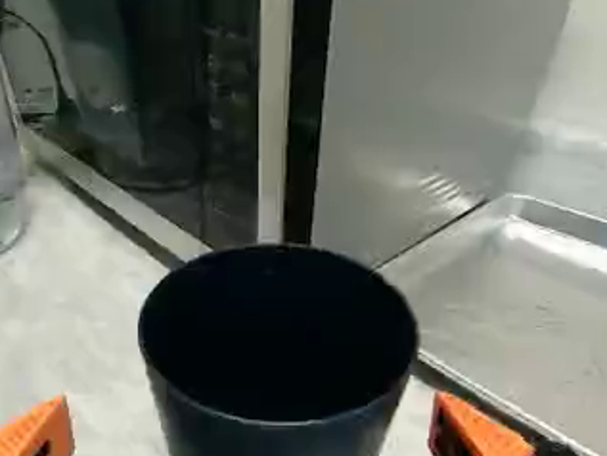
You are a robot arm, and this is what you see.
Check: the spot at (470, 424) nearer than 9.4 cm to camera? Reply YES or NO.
NO
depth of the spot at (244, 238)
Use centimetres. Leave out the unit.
32.4
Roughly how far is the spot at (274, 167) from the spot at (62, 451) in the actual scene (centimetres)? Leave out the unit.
18.7
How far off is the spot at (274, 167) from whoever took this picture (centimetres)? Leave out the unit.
27.7
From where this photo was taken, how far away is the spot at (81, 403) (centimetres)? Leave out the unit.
29.8
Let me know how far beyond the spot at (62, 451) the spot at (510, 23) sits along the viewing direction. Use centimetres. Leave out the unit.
26.1
